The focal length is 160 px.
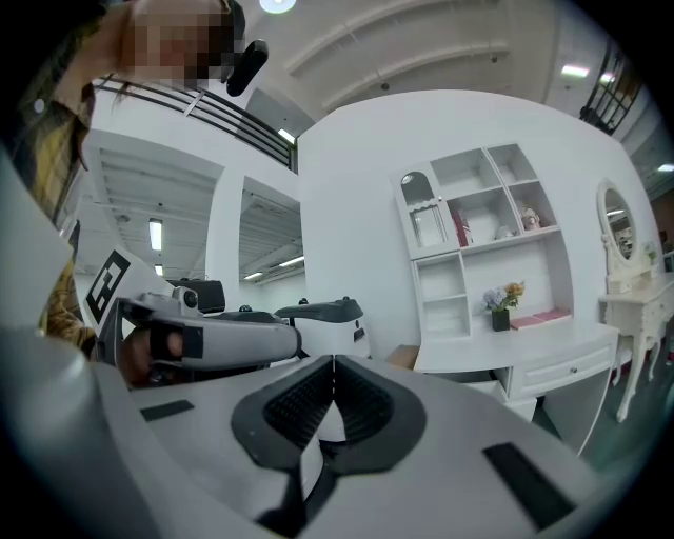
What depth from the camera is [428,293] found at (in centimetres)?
105.3

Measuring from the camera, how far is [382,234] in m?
1.28

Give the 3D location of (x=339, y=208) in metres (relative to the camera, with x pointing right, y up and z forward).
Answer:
(0.029, 0.654, 1.550)

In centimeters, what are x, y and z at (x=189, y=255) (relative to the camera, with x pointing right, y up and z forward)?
(-352.5, 42.8, 297.6)

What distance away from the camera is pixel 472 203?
0.83m

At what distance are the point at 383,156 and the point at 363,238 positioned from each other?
0.85m

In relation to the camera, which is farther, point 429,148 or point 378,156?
point 378,156

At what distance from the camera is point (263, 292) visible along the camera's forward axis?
5.80 m

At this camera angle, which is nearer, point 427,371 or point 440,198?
point 427,371

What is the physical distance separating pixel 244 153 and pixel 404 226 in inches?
67.91

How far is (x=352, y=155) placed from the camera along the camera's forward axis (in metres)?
1.50

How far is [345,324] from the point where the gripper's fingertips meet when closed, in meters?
0.80

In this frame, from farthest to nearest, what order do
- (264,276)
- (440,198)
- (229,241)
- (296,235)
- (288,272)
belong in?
1. (264,276)
2. (288,272)
3. (296,235)
4. (229,241)
5. (440,198)

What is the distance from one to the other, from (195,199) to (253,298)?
512.4cm

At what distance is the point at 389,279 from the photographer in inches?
48.31

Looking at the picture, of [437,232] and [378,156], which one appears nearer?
[437,232]

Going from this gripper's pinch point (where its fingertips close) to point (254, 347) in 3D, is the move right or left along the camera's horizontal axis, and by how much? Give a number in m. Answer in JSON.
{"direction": "left", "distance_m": 0.048}

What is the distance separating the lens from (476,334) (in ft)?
2.38

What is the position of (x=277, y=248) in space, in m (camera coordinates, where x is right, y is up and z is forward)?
(-1.503, 0.613, 3.864)

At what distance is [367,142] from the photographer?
140.7 centimetres

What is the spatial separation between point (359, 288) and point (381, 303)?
9.16 inches

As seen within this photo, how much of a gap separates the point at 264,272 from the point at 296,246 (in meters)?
2.12

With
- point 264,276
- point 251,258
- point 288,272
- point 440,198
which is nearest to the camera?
point 440,198

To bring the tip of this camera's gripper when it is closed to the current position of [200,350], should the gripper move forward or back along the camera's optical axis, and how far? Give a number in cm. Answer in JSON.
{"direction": "back", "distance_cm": 3.0}

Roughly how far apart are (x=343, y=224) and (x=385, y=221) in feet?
1.39

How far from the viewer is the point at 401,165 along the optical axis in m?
1.20

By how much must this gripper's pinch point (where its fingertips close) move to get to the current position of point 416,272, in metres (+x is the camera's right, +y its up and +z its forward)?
(0.489, 0.059, 0.796)
